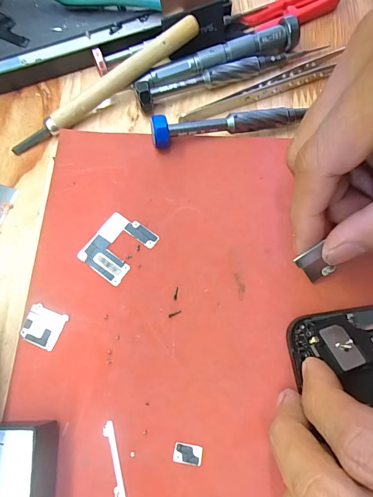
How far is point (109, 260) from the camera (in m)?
0.17
